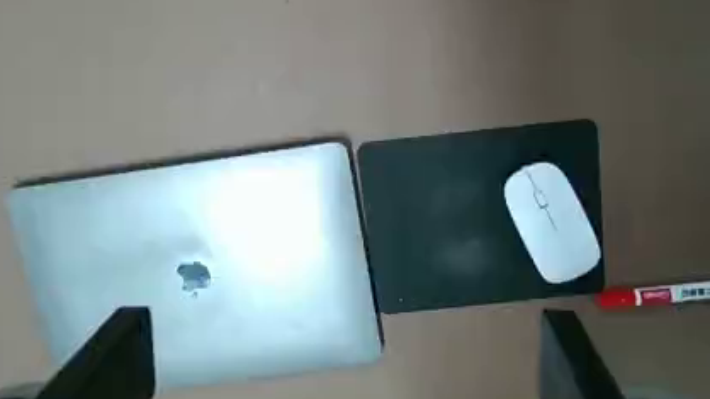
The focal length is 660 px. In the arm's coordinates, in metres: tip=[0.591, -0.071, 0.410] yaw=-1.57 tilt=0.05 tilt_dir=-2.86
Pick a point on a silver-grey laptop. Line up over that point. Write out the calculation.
Silver-grey laptop: pixel (242, 248)
Going straight down, the gripper lands at: (378, 79)
Offset right in the image ≈ -0.121 m
Offset up in the image ≈ -0.148 m
Image right, in the arm's axes = (cos(yaw), sin(yaw)) = (cos(-1.57), sin(-1.57)) = (0.001, -1.000)
Image up, in the arm's axes = (-sin(yaw), cos(yaw)) = (1.000, 0.001)
Move = offset right × image right + offset up × image up = -0.121 × (0.001, -1.000) + (-0.148) × (1.000, 0.001) = (-0.148, 0.121) m
Goal = tip + move = (0.591, -0.071) + (-0.148, 0.121) = (0.443, 0.050) m
Length of the move = √((-0.148)² + 0.121²) = 0.191 m
Lined up already (within 0.02 m)? 0.191 ≥ 0.02, so no
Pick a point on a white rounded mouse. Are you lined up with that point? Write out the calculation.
White rounded mouse: pixel (556, 230)
Going straight down, the gripper lands at: (378, 79)
Offset right in the image ≈ 0.151 m
Offset up in the image ≈ -0.127 m
Image right, in the arm's axes = (cos(yaw), sin(yaw)) = (cos(-1.57), sin(-1.57)) = (0.001, -1.000)
Image up, in the arm's axes = (-sin(yaw), cos(yaw)) = (1.000, 0.001)
Move = offset right × image right + offset up × image up = 0.151 × (0.001, -1.000) + (-0.127) × (1.000, 0.001) = (-0.127, -0.151) m
Goal = tip + move = (0.591, -0.071) + (-0.127, -0.151) = (0.464, -0.222) m
Length of the move = √((-0.127)² + (-0.151)²) = 0.197 m
Lined up (within 0.02 m)? 0.197 ≥ 0.02, so no
